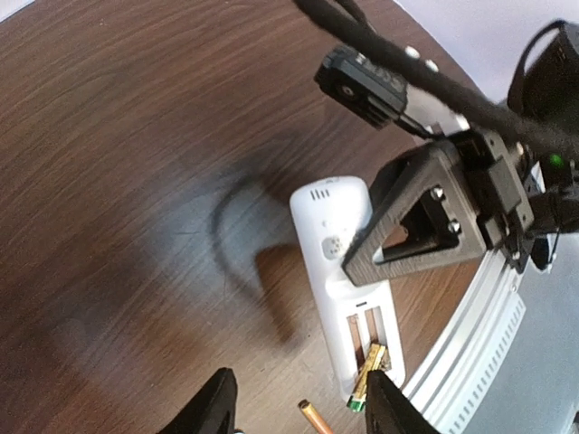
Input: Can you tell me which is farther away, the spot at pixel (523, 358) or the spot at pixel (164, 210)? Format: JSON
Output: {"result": "spot at pixel (523, 358)"}
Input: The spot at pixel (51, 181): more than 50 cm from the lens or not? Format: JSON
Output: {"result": false}
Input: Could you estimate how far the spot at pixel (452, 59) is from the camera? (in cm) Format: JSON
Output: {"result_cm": 45.2}
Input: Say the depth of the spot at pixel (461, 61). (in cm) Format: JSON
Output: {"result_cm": 46.8}
